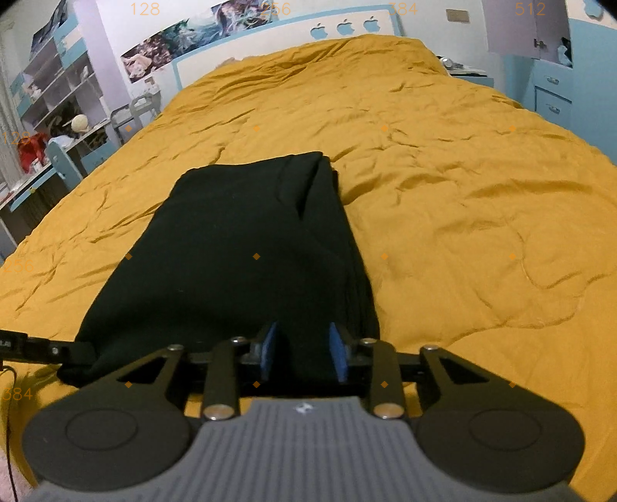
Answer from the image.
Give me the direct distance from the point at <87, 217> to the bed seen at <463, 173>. 77.6 centimetres
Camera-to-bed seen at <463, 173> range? 28.4 centimetres
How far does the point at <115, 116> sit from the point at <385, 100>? 190.7 centimetres
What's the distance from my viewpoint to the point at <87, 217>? 56.5 centimetres
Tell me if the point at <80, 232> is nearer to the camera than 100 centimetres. yes
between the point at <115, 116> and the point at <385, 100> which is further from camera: the point at <115, 116>
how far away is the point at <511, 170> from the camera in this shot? 26.4 centimetres
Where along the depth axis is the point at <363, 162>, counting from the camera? 36.3 centimetres
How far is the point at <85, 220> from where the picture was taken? 56.0 centimetres
